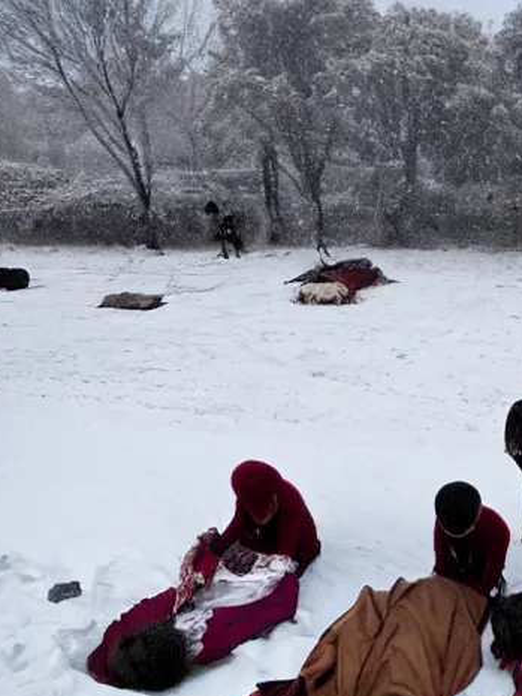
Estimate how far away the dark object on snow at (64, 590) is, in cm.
377.5
